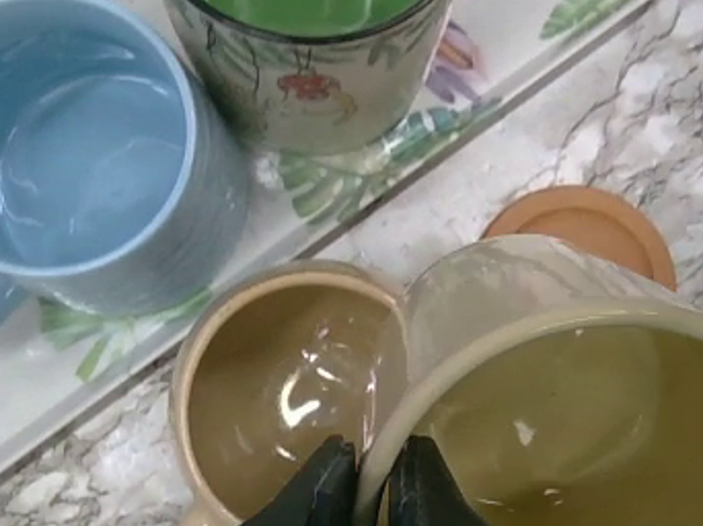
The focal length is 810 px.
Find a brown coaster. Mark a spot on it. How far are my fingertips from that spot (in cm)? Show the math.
Where the fingertips would meet: pixel (375, 452), depth ≈ 14.9 cm
Brown coaster: pixel (593, 218), depth ≈ 34.6 cm
Forward = object depth - fingertip depth = 34.6 - 14.9 = 19.7 cm
Right of the fingertips ≈ 8.4 cm
Down from the fingertips ≈ -7.6 cm
Total distance = √(forward² + right² + down²) = √(19.7² + 8.4² + (-7.6)²) = 22.7 cm
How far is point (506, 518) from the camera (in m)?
0.191
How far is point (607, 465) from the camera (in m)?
0.191
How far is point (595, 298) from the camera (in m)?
0.121
